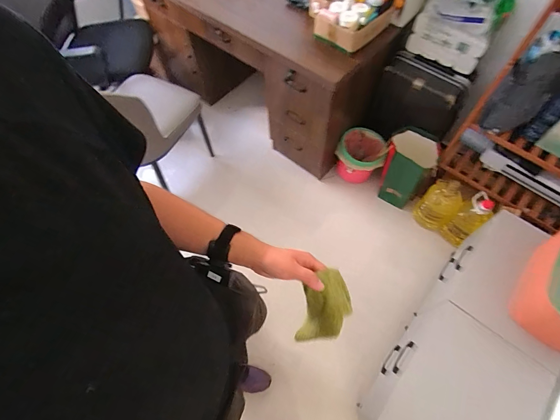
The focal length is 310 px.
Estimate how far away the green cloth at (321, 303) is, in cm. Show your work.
Opposite edges: (333, 268), (320, 339)
Physical size ≈ 12.7 cm
Size in the image = sqrt((333 - 320)^2 + (339 - 268)^2) = 72 px
Distance = focal length * physical size / size in the image = 310 * 12.7 / 72 = 54.7 cm
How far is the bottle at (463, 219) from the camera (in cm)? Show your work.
Opposite edges: (444, 239), (490, 199)
Physical size ≈ 30.4 cm
Size in the image = sqrt((490 - 444)^2 + (239 - 199)^2) = 61 px
Distance = focal length * physical size / size in the image = 310 * 30.4 / 61 = 154.5 cm
